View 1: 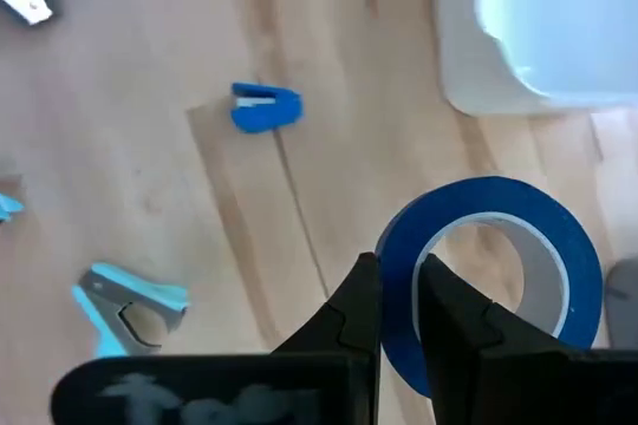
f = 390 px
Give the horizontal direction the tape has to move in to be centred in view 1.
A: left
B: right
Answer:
A
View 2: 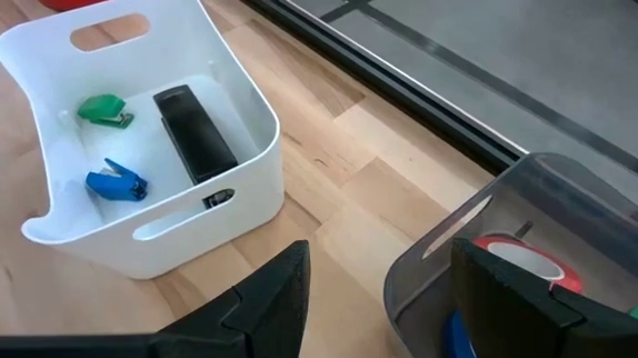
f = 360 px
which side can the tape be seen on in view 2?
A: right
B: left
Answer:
A
